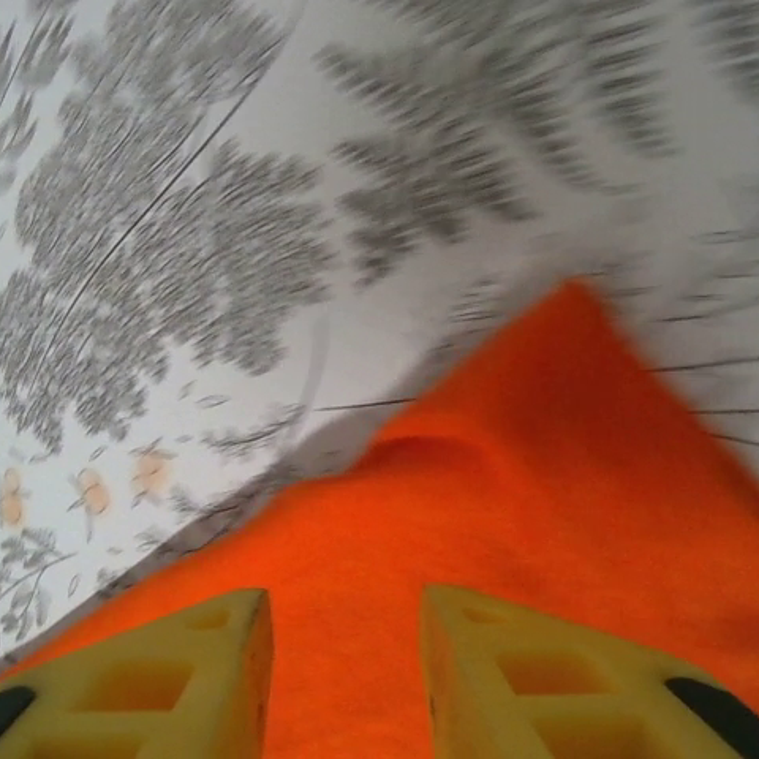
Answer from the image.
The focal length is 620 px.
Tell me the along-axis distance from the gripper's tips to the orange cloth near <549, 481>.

3.2cm

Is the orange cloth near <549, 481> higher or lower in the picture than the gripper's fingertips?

higher

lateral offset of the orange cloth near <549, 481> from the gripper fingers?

4.1cm to the right

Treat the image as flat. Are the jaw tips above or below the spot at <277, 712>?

above

